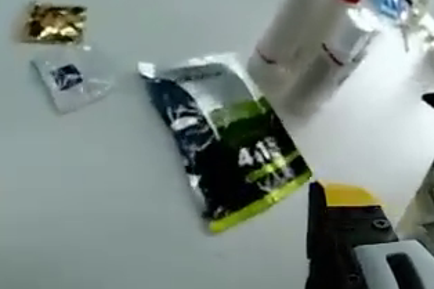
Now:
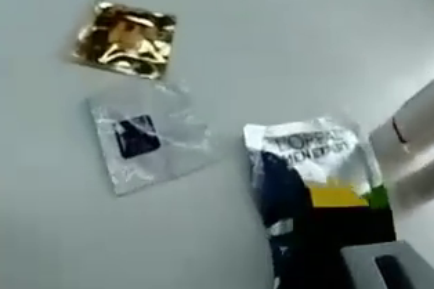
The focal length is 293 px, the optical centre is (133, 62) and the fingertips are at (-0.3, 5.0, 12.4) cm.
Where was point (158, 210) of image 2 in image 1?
[88, 119]
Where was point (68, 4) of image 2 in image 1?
[7, 5]
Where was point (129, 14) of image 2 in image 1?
[54, 9]
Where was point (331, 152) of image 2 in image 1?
[210, 76]
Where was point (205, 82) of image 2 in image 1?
[109, 42]
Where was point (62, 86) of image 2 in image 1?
[14, 55]
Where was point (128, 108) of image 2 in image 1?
[60, 61]
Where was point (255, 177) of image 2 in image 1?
[151, 94]
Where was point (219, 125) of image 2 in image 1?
[122, 66]
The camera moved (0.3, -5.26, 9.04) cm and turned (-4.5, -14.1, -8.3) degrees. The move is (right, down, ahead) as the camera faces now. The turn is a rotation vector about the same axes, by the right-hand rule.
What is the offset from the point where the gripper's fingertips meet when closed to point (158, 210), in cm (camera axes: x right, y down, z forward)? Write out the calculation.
Match in image 1: (88, 119)
Lens distortion: too large to triangulate
Depth by eye ≈ 13.8 cm
Right of the camera ≈ 1.3 cm
Down from the camera ≈ 7.7 cm
From the fingertips = (right, down, depth) - fingertips = (1.3, 7.7, 13.8) - (-0.3, 5.0, 12.4) = (1.6, 2.7, 1.4) cm
Between the fingers? no
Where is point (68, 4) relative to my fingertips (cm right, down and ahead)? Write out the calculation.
Match in image 1: (7, 5)
Lens distortion: too large to triangulate
Depth by eye ≈ 22.0 cm
Right of the camera ≈ -5.1 cm
Down from the camera ≈ -4.5 cm
From the fingertips = (right, down, depth) - fingertips = (-5.1, -4.5, 22.0) - (-0.3, 5.0, 12.4) = (-4.8, -9.5, 9.6) cm
Between the fingers? no
